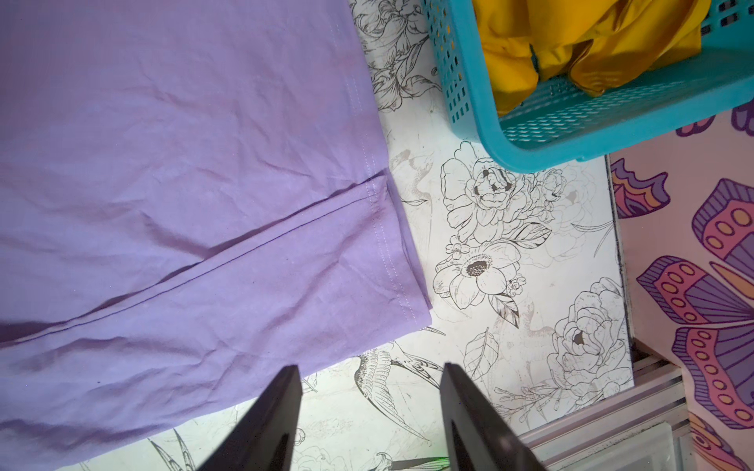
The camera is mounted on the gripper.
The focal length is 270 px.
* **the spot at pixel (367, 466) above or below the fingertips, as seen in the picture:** Below.
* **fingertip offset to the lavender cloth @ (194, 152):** 6.1 inches to the left, 1.7 inches up, 6.7 inches forward.
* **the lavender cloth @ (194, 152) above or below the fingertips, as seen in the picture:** Above.
